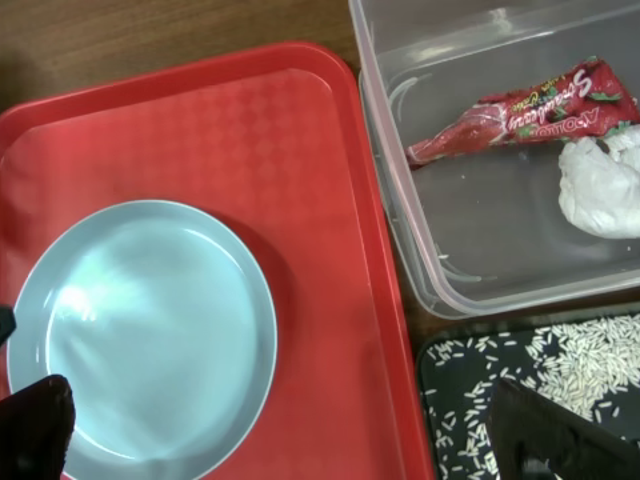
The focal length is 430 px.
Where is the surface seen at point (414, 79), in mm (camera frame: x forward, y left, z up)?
(305, -64, 111)

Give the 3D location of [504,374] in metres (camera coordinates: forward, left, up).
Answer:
(0.261, -0.106, -0.078)

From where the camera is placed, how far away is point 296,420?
266mm

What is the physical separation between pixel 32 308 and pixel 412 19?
13.06 inches

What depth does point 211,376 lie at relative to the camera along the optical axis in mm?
274

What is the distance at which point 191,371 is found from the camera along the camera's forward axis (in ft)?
0.906

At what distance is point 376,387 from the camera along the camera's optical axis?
0.870 feet

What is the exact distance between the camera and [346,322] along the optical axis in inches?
10.83

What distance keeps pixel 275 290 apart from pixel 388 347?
7.9 cm

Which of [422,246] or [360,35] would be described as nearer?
[422,246]

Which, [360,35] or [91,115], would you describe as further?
[91,115]

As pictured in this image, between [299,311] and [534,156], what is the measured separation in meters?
0.179

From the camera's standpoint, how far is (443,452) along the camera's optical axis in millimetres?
256

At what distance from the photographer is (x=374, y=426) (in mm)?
261

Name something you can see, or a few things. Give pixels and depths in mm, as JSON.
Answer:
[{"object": "black tray", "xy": [434, 352], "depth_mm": 267}, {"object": "red serving tray", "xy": [298, 160], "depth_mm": 301}, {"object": "crumbs", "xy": [604, 374], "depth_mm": 257}, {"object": "wrapper", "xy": [524, 112], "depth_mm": 272}]

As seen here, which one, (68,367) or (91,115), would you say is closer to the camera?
(68,367)

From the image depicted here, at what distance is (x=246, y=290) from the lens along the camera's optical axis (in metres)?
0.282

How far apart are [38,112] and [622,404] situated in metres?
0.434
